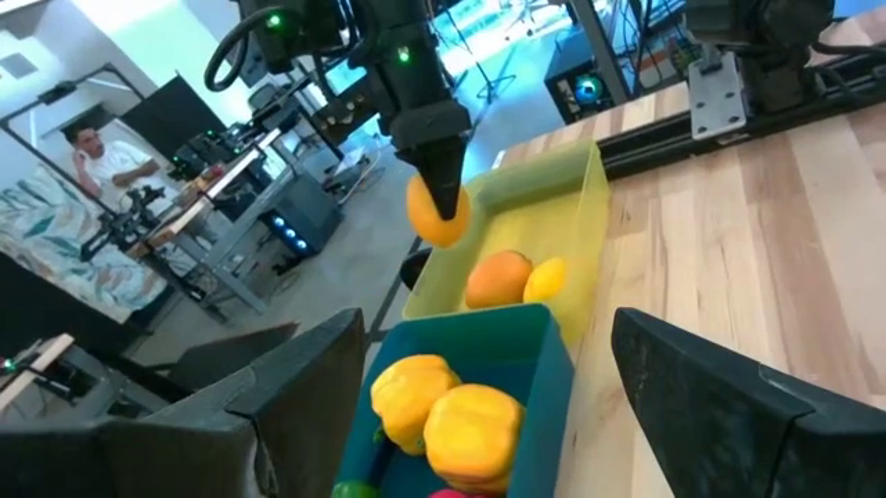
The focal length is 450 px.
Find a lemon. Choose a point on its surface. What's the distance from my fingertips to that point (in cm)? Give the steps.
Where the fingertips would meet: at (488, 332), depth ≈ 11.0 cm
Lemon: at (548, 278), depth ≈ 42.1 cm
Ahead = object depth - fingertip depth = 42.1 - 11.0 = 31.1 cm
Right of the fingertips ≈ 8.5 cm
Down from the fingertips ≈ 0.4 cm
Total distance = sqrt(ahead^2 + right^2 + down^2) = sqrt(31.1^2 + 8.5^2 + 0.4^2) = 32.2 cm
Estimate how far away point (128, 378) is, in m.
2.369
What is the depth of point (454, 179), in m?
0.375
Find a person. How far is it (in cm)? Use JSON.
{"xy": [101, 157], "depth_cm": 299.9}
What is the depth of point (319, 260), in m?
3.364
